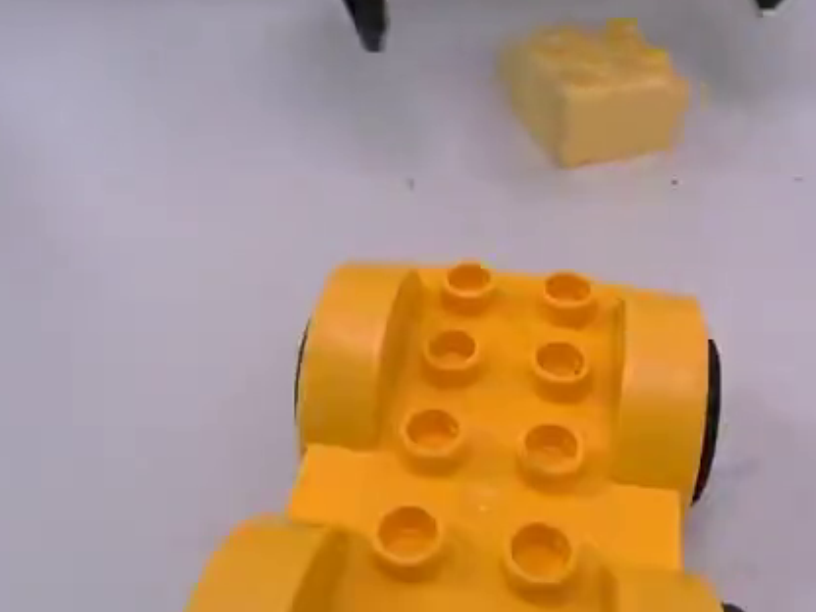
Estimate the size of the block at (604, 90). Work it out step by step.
Actual span ≈ 4.6 cm
Opposite edges: (513, 104), (686, 79)
Span in pixels = √((686 − 513)² + (104 − 79)²) = 175 px
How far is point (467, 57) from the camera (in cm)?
24.2
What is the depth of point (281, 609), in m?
0.077
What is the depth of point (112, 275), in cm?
16.7
